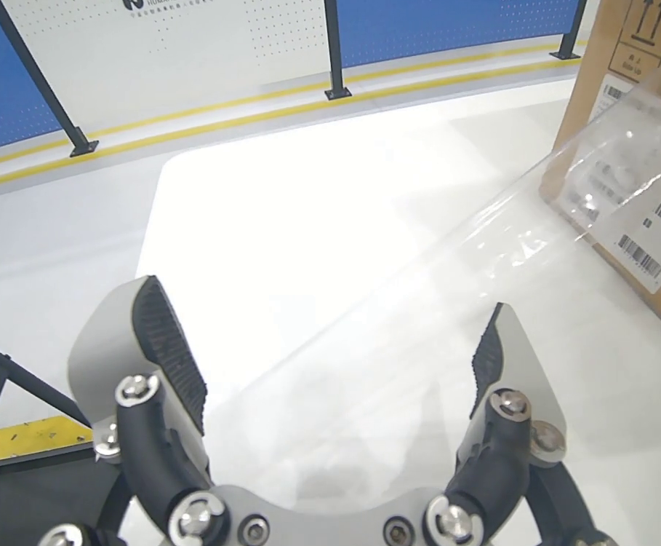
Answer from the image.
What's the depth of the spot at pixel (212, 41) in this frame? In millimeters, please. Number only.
1771

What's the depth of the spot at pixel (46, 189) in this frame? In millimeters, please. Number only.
1694

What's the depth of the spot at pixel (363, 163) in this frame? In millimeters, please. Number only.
357

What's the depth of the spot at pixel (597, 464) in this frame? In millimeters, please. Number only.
155

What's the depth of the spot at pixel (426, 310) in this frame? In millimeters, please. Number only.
229

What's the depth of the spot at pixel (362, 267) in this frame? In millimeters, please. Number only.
261

